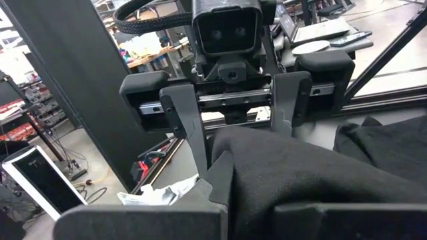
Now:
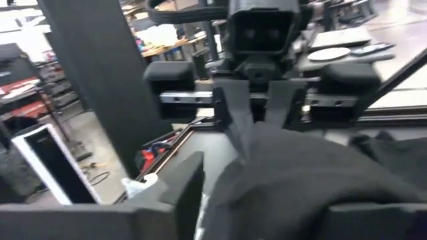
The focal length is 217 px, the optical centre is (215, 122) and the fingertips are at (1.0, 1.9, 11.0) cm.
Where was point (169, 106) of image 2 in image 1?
[150, 117]
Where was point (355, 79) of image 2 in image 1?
[328, 66]
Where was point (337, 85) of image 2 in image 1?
[314, 74]
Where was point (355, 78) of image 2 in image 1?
[327, 65]
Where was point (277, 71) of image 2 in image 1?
[251, 68]
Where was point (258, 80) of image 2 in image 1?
[233, 79]
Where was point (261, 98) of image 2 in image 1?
[239, 97]
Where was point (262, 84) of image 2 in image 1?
[238, 83]
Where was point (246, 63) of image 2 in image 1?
[218, 64]
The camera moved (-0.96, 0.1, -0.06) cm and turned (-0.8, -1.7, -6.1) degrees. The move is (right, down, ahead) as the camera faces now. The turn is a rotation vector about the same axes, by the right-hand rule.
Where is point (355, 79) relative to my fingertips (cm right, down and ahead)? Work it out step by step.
Same point in image 1: (328, 66)
Lens distortion: small
Corrected for the turn = (328, 66) rotated by (0.8, 1.7, 6.1) degrees = (342, 75)
Parallax in x = 342 - 355 = -13 px
Pixels from centre = 342 - 215 = 127 px
Depth = (focal length · move right - pixels from centre · move ahead) / parallax = (217 · (-0.96) - 127 · (-0.06)) / (-13) = (-208.32 - (-7.62)) / (-13) = -200.7 / (-13) = 15.4 cm
Right of the camera ≈ 10.1 cm
Down from the camera ≈ -3.1 cm
Offset = (right, down, depth) - fingertips = (10.1, -3.1, 15.4) - (1.0, 1.9, 11.0) = (9.1, -5.0, 4.4) cm
Would the fingertips close on that exact spot? no
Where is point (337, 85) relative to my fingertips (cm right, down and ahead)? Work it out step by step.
Same point in image 1: (314, 74)
Lens distortion: small, but the point shifts too little to triangulate reliably
Depth ≈ 17.2 cm
Right of the camera = (x - centre x) · depth / focal length = (337 - 215) · 17.2 / 217 = 9.7 cm
Down from the camera = (y - centre y) · depth / focal length = (85 - 122) · 17.2 / 217 = -2.9 cm
Offset = (right, down, depth) - fingertips = (9.7, -2.9, 17.2) - (1.0, 1.9, 11.0) = (8.7, -4.8, 6.2) cm
Would the fingertips close on that exact spot? no
